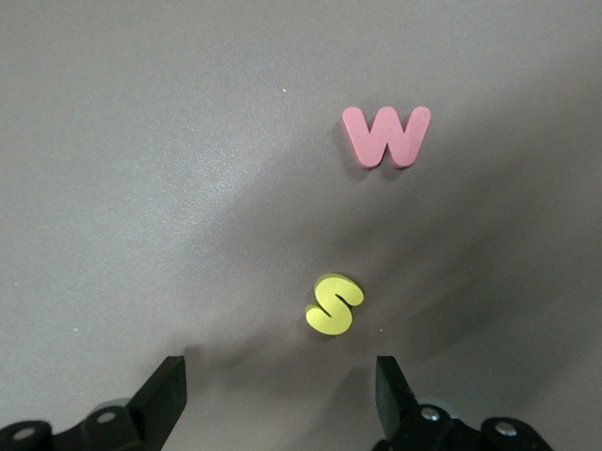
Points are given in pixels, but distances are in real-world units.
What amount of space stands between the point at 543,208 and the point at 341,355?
109 mm

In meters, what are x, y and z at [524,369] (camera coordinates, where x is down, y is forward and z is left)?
(0.063, 0.162, -0.099)

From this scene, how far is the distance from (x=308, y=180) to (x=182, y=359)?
0.297ft

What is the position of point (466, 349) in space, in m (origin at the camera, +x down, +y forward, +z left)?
(0.053, 0.161, -0.072)

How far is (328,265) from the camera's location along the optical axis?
0.516 ft

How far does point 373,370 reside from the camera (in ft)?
0.53

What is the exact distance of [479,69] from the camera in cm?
15.3

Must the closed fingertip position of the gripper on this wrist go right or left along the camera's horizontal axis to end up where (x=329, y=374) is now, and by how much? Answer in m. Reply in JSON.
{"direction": "right", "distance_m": 0.022}

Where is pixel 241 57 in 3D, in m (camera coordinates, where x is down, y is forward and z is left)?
(-0.072, 0.151, 0.026)

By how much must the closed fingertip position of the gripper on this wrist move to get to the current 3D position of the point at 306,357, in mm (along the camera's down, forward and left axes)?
(-6, -4, -11)

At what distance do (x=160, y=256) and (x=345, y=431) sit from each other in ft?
0.37

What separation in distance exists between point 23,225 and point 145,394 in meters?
0.09

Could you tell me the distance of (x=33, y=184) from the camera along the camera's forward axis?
15.3 centimetres

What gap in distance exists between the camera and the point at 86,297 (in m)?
0.16

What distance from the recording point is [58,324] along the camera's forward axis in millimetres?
157

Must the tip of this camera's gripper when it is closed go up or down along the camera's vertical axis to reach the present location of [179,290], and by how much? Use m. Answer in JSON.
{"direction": "up", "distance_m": 0.036}

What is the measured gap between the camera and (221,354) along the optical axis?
0.522ft

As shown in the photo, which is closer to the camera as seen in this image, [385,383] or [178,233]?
[385,383]

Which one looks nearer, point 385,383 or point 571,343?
point 385,383

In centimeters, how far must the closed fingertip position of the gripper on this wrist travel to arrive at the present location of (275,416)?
2.2

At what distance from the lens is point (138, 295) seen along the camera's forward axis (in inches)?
6.16

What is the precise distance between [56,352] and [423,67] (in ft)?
0.66

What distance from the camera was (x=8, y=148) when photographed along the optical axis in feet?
0.50

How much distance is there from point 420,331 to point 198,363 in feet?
0.32
